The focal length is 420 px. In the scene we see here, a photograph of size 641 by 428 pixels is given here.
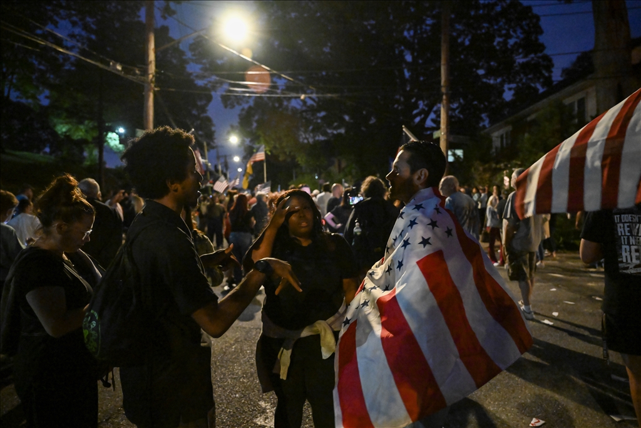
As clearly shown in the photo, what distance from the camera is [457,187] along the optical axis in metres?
7.60

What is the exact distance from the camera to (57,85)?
2998cm

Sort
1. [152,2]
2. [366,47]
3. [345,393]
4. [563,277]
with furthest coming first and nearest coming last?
[366,47]
[152,2]
[563,277]
[345,393]

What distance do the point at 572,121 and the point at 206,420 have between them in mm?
16444

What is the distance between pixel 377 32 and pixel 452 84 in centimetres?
668

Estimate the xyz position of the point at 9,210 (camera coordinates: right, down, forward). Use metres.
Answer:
(-3.94, -0.05, 5.31)

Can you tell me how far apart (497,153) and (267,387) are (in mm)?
21484

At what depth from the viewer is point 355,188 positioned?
783 cm

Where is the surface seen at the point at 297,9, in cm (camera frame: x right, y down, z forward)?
(-160, -1393, 2859)

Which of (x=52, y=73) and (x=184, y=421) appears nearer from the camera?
(x=184, y=421)

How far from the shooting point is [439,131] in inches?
598

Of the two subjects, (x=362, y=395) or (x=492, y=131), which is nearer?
(x=362, y=395)

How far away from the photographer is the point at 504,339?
7.19 ft

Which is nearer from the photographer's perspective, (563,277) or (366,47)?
(563,277)

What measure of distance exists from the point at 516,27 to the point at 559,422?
2997 cm

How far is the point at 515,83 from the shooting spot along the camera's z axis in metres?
30.2

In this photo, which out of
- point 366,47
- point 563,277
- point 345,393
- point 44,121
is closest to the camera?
point 345,393

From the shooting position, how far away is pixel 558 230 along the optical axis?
1438cm

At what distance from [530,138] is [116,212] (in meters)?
13.8

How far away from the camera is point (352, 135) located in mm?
31672

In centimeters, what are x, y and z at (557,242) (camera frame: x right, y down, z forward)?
(799, 97, 1416)

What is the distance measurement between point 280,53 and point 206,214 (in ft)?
70.4

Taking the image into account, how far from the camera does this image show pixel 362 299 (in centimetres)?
245
